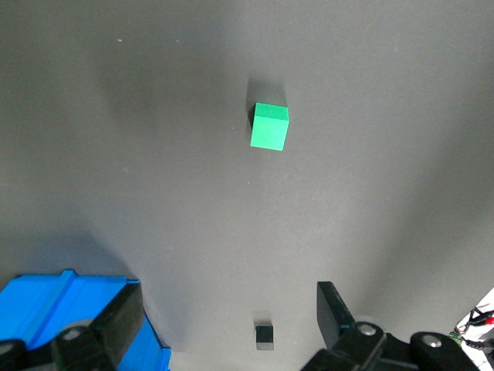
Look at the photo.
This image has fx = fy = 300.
Getting the TCP in line with the green cube at x=268, y=127 takes 3.0 centimeters right and 11.2 centimeters up.
The green cube at x=268, y=127 lies ahead of the gripper tips, along the gripper axis, by 15.0 centimeters.
